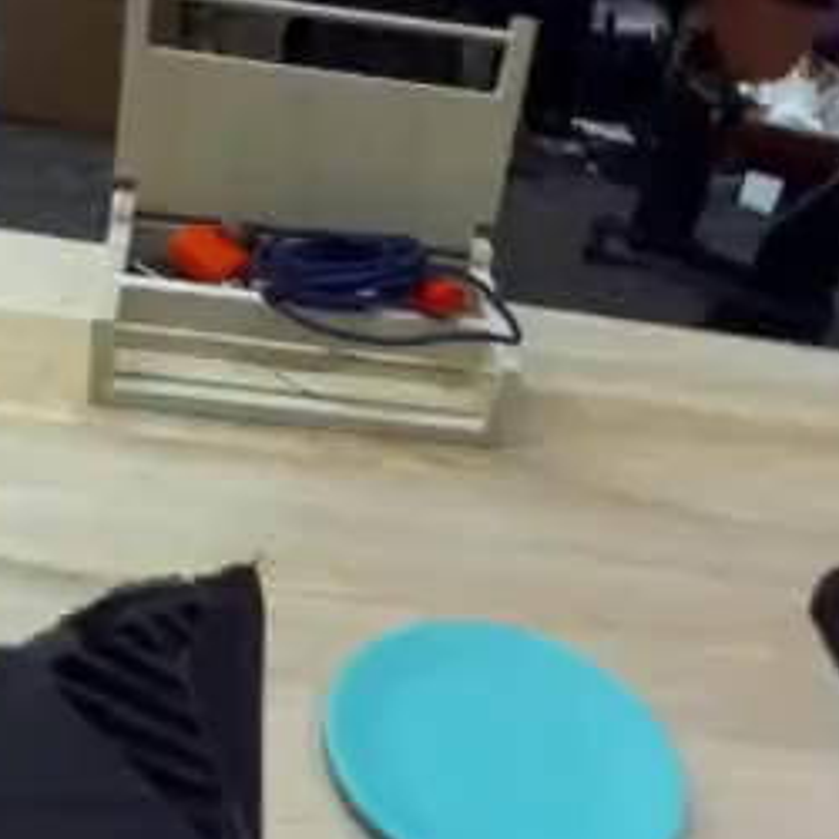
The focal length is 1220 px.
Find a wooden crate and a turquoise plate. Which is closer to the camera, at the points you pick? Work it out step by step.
Wooden crate: pixel (310, 209), depth ≈ 59.2 cm
Turquoise plate: pixel (505, 766), depth ≈ 38.8 cm
Compare the depths: 38.8 < 59.2
Closer: turquoise plate
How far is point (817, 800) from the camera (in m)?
0.40
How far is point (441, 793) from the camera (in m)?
0.38
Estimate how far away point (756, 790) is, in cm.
40.1
